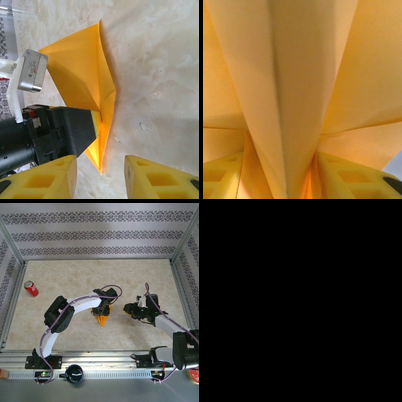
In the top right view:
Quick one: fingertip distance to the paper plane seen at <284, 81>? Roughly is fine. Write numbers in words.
five centimetres

